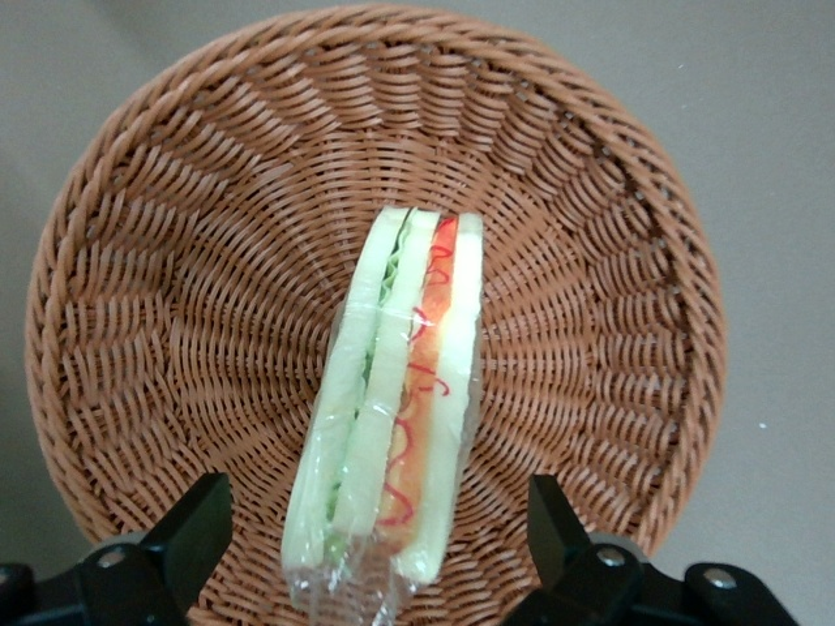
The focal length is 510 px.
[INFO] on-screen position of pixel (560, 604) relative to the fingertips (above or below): below
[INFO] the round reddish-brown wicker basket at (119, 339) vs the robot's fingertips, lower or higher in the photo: higher
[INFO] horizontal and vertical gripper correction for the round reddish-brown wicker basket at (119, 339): 0.128 m left, 0.031 m up
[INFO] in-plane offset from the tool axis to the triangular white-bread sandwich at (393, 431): 0.003 m right, 0.017 m up
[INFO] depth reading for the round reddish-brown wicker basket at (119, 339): 0.234 m
